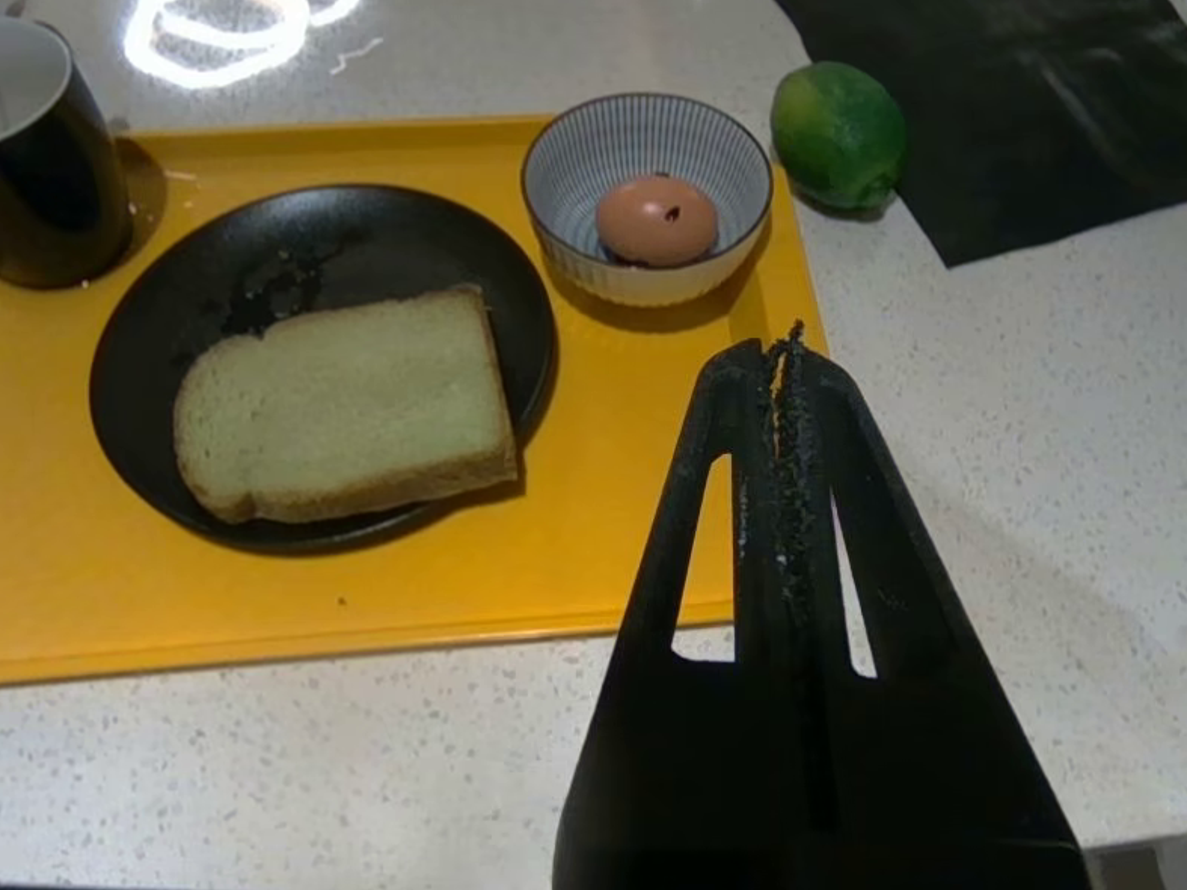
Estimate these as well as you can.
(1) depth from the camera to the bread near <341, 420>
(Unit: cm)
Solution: Roughly 40.1 centimetres.
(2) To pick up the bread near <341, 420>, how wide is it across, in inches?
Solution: Looks like 5.3 inches.
